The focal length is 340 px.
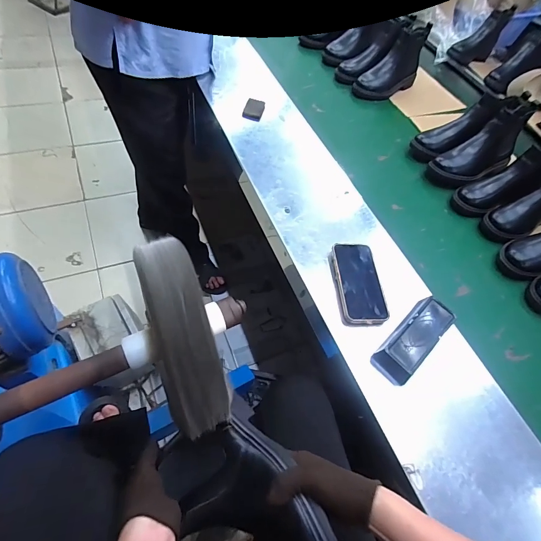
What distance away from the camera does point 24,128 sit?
1.86m

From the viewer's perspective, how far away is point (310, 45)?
1.17m

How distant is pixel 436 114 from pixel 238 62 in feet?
2.16

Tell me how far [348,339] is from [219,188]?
4.057ft

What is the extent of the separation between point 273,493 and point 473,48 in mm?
1495

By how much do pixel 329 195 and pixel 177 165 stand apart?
575 millimetres

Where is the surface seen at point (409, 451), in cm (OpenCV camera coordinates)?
(20.3, 26.3, 49.0)

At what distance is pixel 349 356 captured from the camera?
1.842 ft

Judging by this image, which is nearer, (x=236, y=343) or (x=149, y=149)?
(x=149, y=149)

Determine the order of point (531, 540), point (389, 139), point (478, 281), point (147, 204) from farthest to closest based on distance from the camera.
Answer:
point (147, 204) > point (389, 139) > point (478, 281) > point (531, 540)

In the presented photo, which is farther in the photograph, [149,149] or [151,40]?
[149,149]

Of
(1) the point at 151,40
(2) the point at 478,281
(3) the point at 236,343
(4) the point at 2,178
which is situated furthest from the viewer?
(4) the point at 2,178

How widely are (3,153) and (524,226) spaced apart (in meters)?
2.27

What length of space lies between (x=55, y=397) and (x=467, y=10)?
71.59 inches

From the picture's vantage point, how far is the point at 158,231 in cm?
155.1

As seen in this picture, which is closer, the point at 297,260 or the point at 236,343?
the point at 297,260

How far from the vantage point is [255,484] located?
40.6 centimetres

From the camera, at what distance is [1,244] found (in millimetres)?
1392

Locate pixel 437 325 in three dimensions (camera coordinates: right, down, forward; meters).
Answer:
(0.268, 0.089, 0.543)

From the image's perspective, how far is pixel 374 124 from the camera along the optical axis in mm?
982

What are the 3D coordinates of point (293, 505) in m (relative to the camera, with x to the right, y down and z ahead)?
(0.025, 0.252, 0.361)

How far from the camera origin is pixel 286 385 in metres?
0.58

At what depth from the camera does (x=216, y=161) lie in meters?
1.63
